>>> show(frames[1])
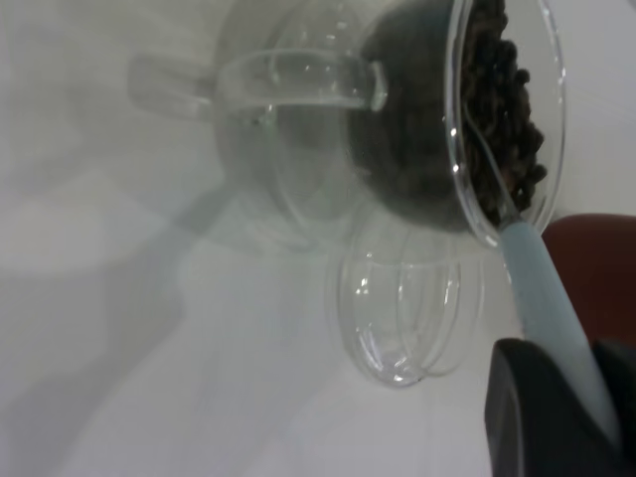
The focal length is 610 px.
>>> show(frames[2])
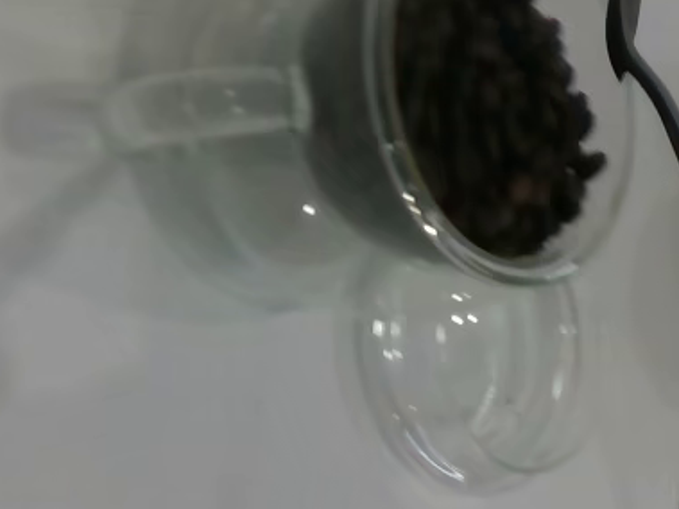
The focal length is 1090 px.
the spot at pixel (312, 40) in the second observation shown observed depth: 9.2in
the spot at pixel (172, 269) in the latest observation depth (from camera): 10.6in
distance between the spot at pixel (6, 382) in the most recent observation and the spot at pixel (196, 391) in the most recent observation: 1.9in
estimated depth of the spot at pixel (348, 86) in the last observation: 8.5in
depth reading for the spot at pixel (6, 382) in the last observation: 9.6in
